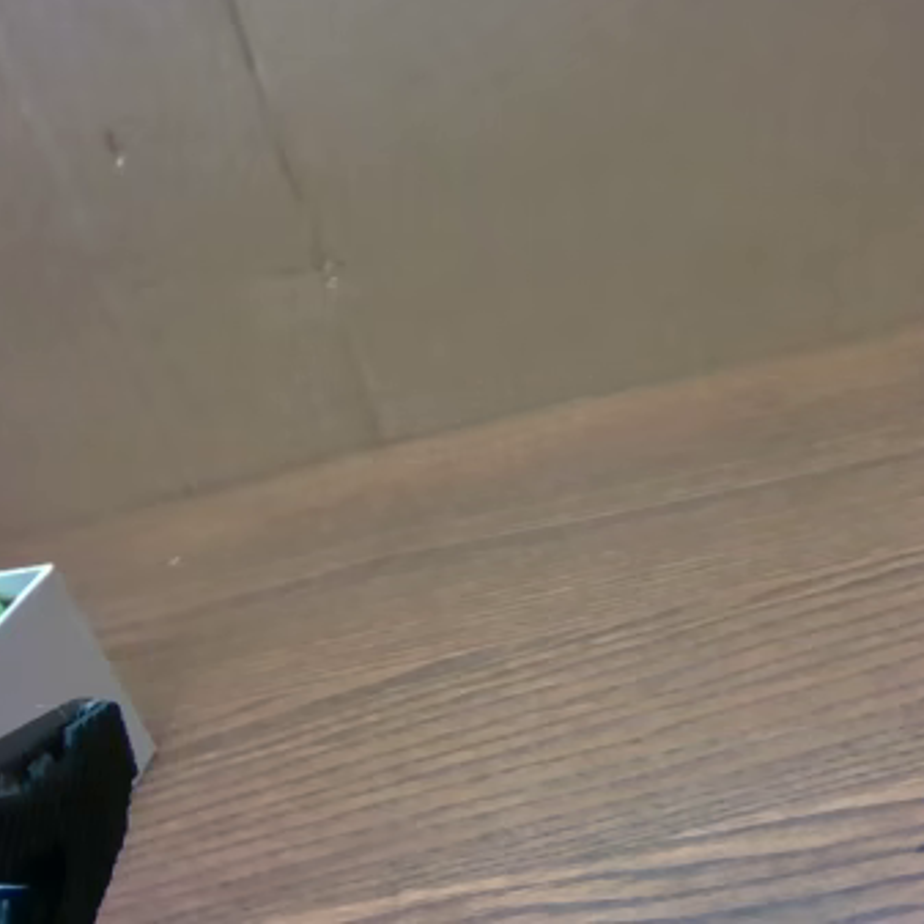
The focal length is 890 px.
> What's the straight-line gap from fingertip to the box at [17, 675]?
31 cm.
